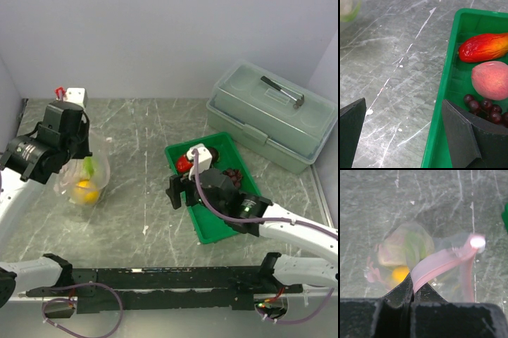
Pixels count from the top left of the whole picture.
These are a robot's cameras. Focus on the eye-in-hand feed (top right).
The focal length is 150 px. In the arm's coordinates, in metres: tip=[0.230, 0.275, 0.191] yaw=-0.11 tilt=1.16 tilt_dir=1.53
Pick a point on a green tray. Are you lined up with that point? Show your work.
Green tray: at (449, 70)
Spot straight below the gripper: (422, 115)
Error right in the picture ≈ 0.056 m
Error up in the picture ≈ 0.076 m
Picture right, in the arm's axes = (cos(yaw), sin(yaw)) = (cos(-0.11), sin(-0.11)) = (0.994, -0.110)
Picture up, in the arm's axes = (-sin(yaw), cos(yaw)) = (0.110, 0.994)
Move = error right × picture right + error up × picture up = 0.056 × (0.994, -0.110) + 0.076 × (0.110, 0.994) = (0.064, 0.069) m
Target = tip + move = (0.230, 0.275) + (0.064, 0.069) = (0.294, 0.344) m
Length of the move = √(0.064² + 0.069²) = 0.094 m
Lined up (within 0.02 m)? 0.094 ≥ 0.02, so no
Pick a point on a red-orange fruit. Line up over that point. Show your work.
Red-orange fruit: at (486, 46)
Spot straight below the gripper: (422, 115)
Error right in the picture ≈ 0.128 m
Error up in the picture ≈ 0.123 m
Picture right, in the arm's axes = (cos(yaw), sin(yaw)) = (cos(-0.11), sin(-0.11)) = (0.994, -0.110)
Picture up, in the arm's axes = (-sin(yaw), cos(yaw)) = (0.110, 0.994)
Move = error right × picture right + error up × picture up = 0.128 × (0.994, -0.110) + 0.123 × (0.110, 0.994) = (0.141, 0.108) m
Target = tip + move = (0.230, 0.275) + (0.141, 0.108) = (0.371, 0.383) m
Length of the move = √(0.141² + 0.108²) = 0.178 m
Lined up before the move (within 0.02 m)? 0.178 ≥ 0.02, so no
